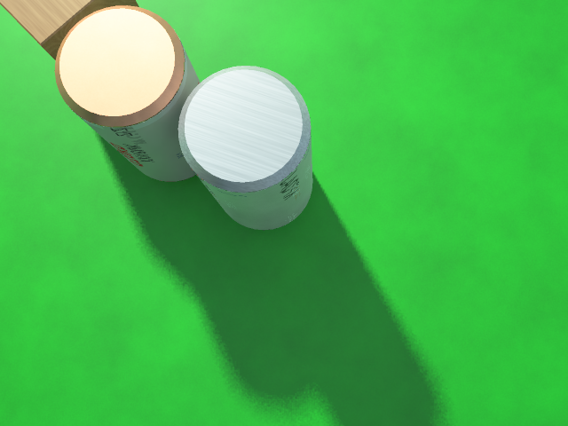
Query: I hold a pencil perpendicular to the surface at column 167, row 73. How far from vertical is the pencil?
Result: 1°
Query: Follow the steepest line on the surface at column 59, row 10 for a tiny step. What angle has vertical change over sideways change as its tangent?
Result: 0°
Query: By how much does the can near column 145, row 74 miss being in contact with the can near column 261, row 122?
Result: 0.6 cm
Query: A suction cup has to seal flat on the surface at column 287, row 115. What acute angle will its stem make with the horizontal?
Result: 90°
